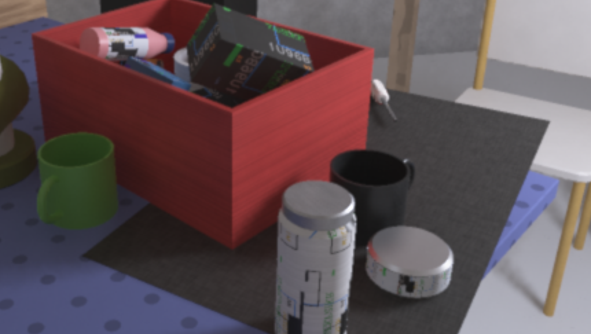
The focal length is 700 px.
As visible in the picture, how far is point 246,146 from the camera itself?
755mm

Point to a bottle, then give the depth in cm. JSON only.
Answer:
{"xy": [125, 43], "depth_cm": 93.1}

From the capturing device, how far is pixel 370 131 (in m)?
1.077

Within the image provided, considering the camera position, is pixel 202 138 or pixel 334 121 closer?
pixel 202 138

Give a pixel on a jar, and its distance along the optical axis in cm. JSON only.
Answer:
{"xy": [314, 267], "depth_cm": 61.0}

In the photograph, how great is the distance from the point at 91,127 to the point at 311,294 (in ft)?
1.397

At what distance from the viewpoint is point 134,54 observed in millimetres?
951

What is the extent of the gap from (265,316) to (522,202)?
0.388 metres

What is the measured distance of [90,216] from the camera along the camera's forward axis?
2.668 feet

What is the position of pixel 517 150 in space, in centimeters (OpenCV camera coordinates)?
(30.6, -2.5, 104.2)

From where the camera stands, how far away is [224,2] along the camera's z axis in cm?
193.9

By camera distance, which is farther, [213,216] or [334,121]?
[334,121]

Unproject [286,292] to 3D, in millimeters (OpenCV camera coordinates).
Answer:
(-9, 110, 636)

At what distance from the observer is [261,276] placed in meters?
0.761

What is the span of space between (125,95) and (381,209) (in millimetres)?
324

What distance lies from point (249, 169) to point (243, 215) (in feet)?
0.182

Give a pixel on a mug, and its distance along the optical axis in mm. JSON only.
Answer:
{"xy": [77, 186], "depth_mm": 788}

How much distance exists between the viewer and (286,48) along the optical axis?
81.8 centimetres

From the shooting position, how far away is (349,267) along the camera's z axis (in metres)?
0.633
